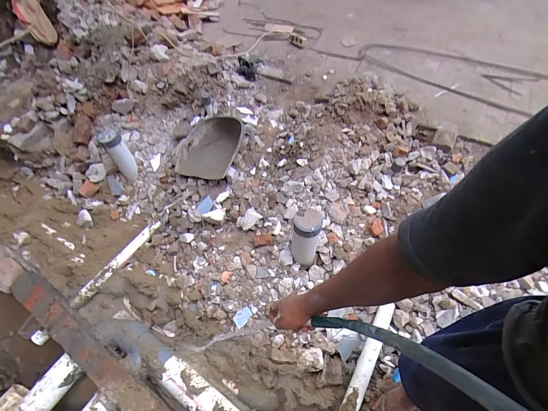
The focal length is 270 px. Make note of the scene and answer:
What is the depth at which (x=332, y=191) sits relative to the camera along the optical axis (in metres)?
1.395

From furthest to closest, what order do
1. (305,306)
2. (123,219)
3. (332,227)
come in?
(123,219), (332,227), (305,306)

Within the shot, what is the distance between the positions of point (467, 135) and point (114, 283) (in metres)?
2.052

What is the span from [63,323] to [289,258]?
3.424 feet

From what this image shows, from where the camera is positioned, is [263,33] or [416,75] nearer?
[416,75]

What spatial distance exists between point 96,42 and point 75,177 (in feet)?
3.071

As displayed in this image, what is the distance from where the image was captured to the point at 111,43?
187.3cm

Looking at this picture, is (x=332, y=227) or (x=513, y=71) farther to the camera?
(x=513, y=71)

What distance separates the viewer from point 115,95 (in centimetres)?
182.6

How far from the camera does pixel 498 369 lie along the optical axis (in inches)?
17.02

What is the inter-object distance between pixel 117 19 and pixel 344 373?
2.645 meters

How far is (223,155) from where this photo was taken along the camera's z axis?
166.4cm

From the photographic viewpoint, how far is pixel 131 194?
5.893 ft

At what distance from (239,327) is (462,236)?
1075 mm

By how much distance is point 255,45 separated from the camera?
2.163 metres

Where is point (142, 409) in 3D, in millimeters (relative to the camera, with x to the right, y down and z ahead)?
(-480, 746, 997)

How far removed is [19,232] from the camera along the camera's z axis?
1.649m

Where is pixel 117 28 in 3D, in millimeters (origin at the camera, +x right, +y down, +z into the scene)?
(-1107, -1256, 1935)

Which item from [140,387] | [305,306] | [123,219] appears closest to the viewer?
[305,306]

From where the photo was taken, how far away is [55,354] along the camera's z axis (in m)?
1.603

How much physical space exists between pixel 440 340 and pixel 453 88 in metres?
1.712

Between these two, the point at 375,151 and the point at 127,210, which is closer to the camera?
the point at 375,151

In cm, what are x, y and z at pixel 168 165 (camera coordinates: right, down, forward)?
(-67.7, -25.3, 175.1)
